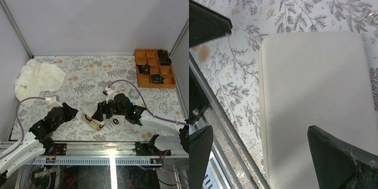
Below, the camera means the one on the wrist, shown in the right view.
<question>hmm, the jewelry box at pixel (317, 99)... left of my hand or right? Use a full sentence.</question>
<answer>To grasp the jewelry box at pixel (317, 99), the jaws have to slide right.</answer>
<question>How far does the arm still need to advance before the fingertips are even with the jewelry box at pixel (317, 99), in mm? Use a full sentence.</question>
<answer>The forward offset of the jewelry box at pixel (317, 99) from the gripper's fingertips along the gripper's pointing direction is 42 mm.</answer>
